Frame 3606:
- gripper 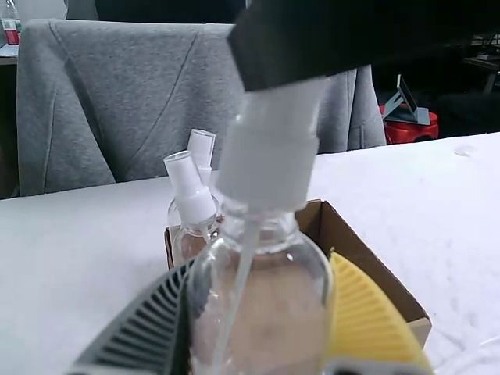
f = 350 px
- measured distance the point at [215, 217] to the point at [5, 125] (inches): 47.8
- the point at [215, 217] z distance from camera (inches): 9.1
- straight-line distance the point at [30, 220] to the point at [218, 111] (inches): 9.8
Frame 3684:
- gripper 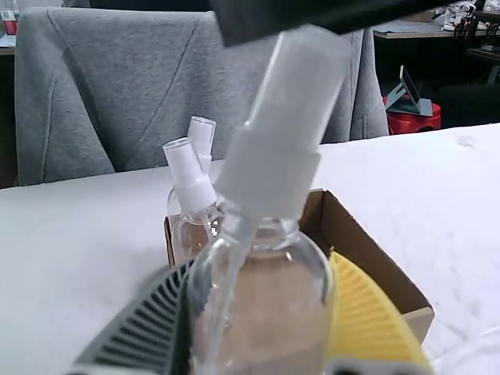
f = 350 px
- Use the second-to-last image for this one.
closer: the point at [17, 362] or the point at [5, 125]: point at [17, 362]
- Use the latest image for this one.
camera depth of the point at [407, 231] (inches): 14.7
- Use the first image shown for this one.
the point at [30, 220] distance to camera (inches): 15.2
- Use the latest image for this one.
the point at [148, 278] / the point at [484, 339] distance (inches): 10.8
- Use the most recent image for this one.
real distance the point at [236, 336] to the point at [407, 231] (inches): 12.8
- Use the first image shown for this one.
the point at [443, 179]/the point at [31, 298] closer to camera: point at [31, 298]
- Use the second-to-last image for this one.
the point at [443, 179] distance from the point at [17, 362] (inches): 20.3
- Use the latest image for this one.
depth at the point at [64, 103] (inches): 16.3
